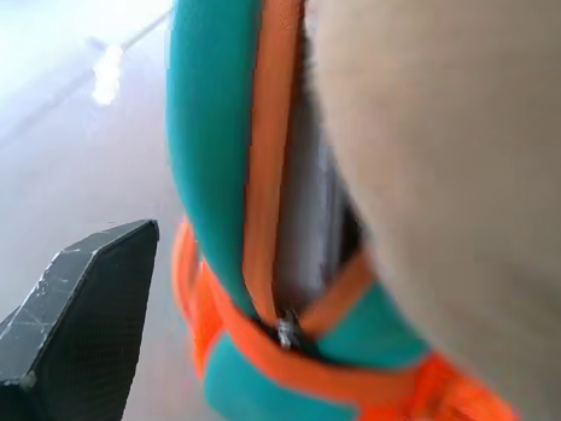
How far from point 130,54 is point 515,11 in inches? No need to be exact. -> approximately 16 inches
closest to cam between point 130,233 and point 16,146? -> point 130,233
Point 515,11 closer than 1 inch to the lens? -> nope
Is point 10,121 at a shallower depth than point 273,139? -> nope
